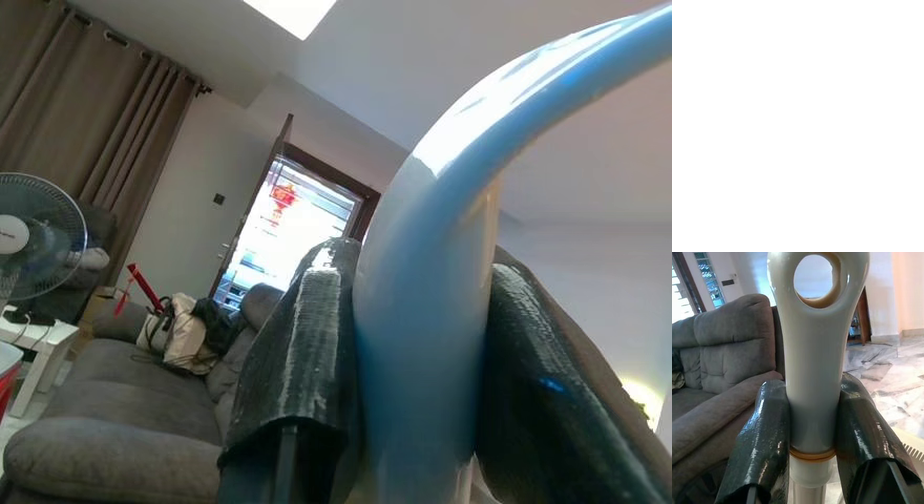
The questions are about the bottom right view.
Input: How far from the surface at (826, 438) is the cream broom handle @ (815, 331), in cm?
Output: Around 4 cm
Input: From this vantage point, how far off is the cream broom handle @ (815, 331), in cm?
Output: Around 6 cm
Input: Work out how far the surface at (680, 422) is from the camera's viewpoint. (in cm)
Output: Around 82 cm
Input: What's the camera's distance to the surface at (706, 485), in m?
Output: Around 0.77 m
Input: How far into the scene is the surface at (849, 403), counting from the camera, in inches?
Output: Around 3 in
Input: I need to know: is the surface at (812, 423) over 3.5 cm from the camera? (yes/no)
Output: Yes
